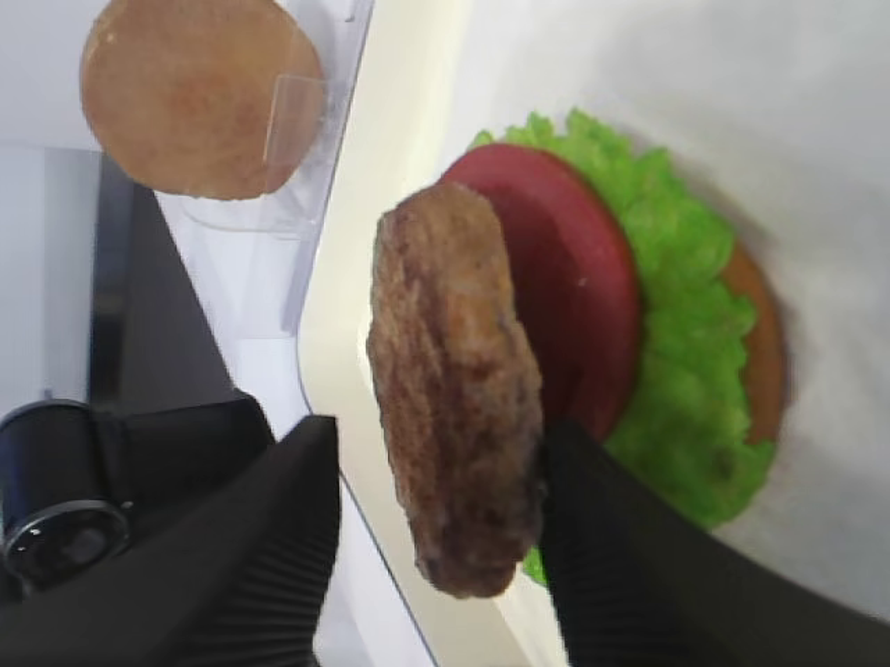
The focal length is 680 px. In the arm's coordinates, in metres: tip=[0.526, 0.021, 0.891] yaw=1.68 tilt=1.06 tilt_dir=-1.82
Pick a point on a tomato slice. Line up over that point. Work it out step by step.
Tomato slice: pixel (573, 270)
Going straight down, the gripper lands at: (627, 423)
Offset right in the picture ≈ -0.010 m
Offset up in the picture ≈ 0.032 m
Picture right, in the arm's axes = (cos(yaw), sin(yaw)) = (cos(1.68), sin(1.68)) = (-0.109, 0.994)
Picture up, in the arm's axes = (-sin(yaw), cos(yaw)) = (-0.994, -0.109)
Move = offset right · picture right + offset up · picture up = -0.010 · (-0.109, 0.994) + 0.032 · (-0.994, -0.109) = (-0.031, -0.013) m
New position = tip + move = (0.526, 0.021) + (-0.031, -0.013) = (0.495, 0.008) m
Length of the move = √((-0.031)² + (-0.013)²) = 0.034 m
Already lined up (within 0.02 m)? 0.034 ≥ 0.02, so no
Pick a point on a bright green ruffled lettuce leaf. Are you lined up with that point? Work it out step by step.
Bright green ruffled lettuce leaf: pixel (682, 431)
Going straight down, the gripper lands at: (627, 423)
Offset right in the picture ≈ 0.012 m
Offset up in the picture ≈ 0.001 m
Picture right, in the arm's axes = (cos(yaw), sin(yaw)) = (cos(1.68), sin(1.68)) = (-0.109, 0.994)
Picture up, in the arm's axes = (-sin(yaw), cos(yaw)) = (-0.994, -0.109)
Move = offset right · picture right + offset up · picture up = 0.012 · (-0.109, 0.994) + 0.001 · (-0.994, -0.109) = (-0.002, 0.012) m
New position = tip + move = (0.526, 0.021) + (-0.002, 0.012) = (0.524, 0.033) m
Length of the move = √((-0.002)² + 0.012²) = 0.012 m
Lined up (within 0.02 m)? 0.012 < 0.02, so yes
